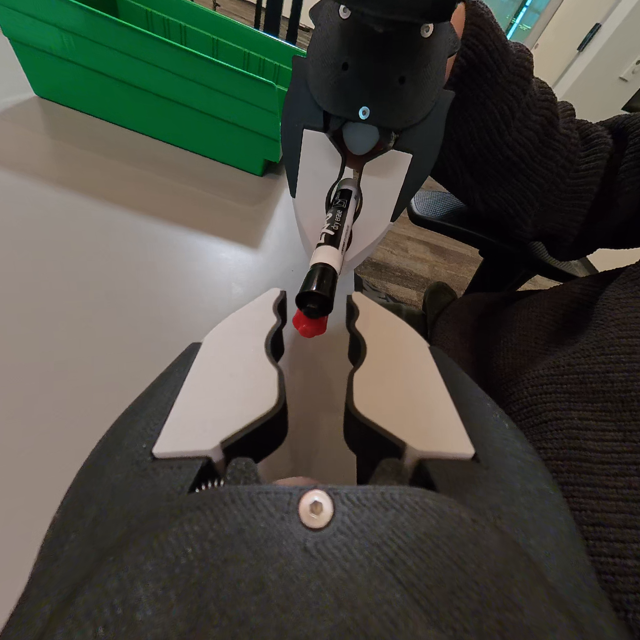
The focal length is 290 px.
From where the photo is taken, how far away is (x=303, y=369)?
0.215 meters

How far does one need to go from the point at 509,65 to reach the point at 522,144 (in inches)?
2.40

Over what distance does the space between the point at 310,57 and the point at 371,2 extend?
8.2 centimetres

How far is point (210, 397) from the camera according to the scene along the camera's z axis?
0.076 m

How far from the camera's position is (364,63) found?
14.4 cm

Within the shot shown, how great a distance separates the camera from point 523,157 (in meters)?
0.249

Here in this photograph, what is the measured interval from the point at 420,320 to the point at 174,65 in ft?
1.211

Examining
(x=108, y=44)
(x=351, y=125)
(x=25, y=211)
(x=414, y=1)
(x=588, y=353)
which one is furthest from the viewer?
(x=108, y=44)

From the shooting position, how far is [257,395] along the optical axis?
0.076 m

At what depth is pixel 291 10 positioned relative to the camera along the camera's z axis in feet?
6.330

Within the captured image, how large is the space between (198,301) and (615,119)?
0.417 metres

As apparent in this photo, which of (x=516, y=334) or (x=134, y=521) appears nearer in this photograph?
(x=134, y=521)

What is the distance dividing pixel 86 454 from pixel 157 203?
22.5 cm

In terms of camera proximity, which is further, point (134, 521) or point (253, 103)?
point (253, 103)

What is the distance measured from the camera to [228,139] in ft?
1.073

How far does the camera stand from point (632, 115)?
25.7 centimetres

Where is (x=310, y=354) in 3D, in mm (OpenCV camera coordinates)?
(-7, 27, 225)

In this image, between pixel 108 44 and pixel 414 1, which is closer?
pixel 414 1

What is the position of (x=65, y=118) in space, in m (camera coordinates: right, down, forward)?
(-0.282, -0.224, 0.315)

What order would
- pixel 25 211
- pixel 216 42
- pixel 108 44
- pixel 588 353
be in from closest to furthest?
pixel 588 353
pixel 25 211
pixel 108 44
pixel 216 42

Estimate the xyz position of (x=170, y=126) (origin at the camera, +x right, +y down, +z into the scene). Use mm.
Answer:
(-171, -222, 326)

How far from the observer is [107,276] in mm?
213

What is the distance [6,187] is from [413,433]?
35.2cm
